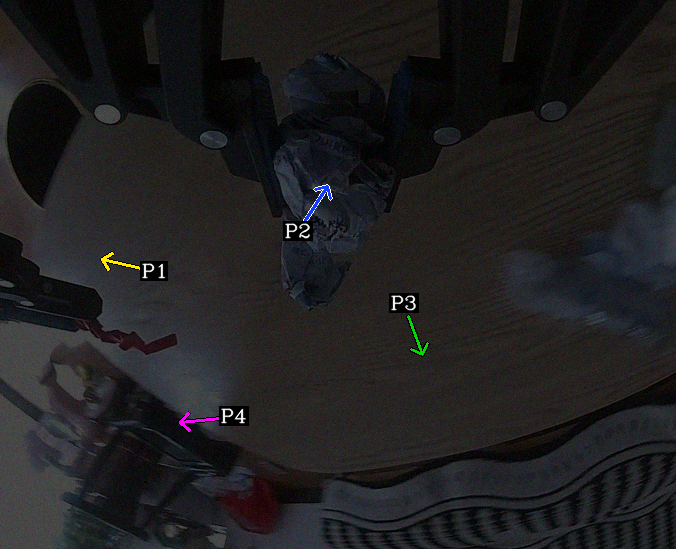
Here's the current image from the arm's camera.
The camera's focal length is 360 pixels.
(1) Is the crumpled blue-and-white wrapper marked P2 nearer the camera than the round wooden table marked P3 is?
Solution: yep
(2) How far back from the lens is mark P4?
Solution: 100.8 centimetres, roughly.
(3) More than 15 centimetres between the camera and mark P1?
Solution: yep
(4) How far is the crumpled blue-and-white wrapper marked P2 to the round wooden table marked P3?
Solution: Estimated: 22.9 centimetres.
